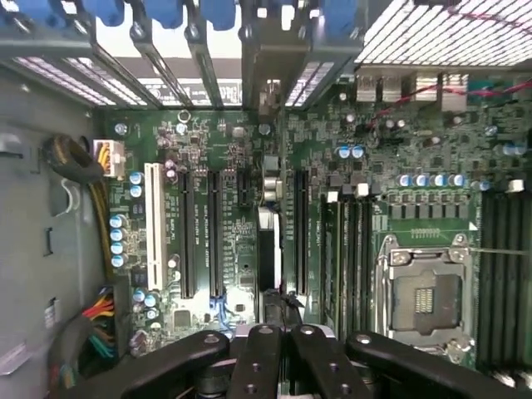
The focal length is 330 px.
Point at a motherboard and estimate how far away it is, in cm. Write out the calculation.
Pixel: (366, 199)
Edge pixels: (111, 217), (481, 228)
Apparent span = sqrt((481 - 111)^2 + (228 - 217)^2) = 370 px
Actual span: about 27.1 cm
Distance = focal length * actual span / apparent span = 330 * 27.1 / 370 = 24.2 cm
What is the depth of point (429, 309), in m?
0.25
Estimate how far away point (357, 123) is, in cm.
23.6
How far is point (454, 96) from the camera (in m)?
0.21
